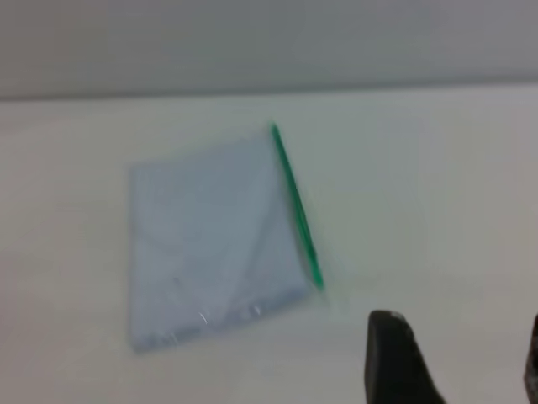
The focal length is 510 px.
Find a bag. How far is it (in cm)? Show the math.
Pixel: (209, 236)
Endpoints: (130, 262), (296, 215)
Apparent span = sqrt((296 - 130)^2 + (262 - 215)^2) = 173 px
Actual span: about 18.6 cm
Depth = focal length * actual span / apparent span = 510 * 18.6 / 173 = 54.8 cm
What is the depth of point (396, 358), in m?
0.099
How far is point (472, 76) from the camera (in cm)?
62.4
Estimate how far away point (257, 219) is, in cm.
56.0
